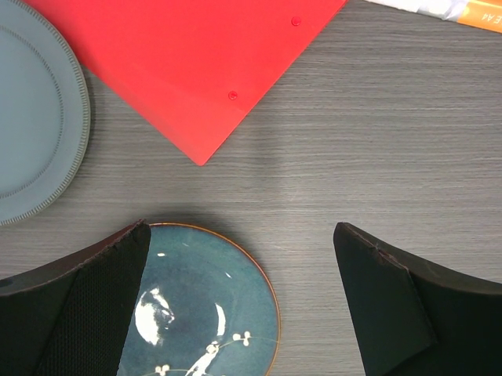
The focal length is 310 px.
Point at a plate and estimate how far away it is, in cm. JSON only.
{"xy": [44, 97], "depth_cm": 28.9}
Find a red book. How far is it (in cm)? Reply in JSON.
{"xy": [192, 63], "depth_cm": 28.9}
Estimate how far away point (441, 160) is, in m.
0.319
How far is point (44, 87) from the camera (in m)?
0.288
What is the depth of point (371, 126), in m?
0.313
